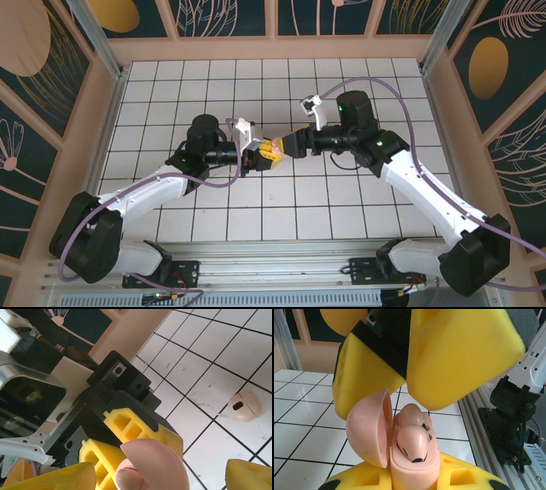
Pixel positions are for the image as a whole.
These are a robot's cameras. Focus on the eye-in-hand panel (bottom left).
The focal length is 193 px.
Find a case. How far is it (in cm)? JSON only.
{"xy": [155, 475], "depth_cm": 8.5}
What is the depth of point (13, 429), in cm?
10.9
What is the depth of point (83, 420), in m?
0.15
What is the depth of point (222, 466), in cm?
33.1
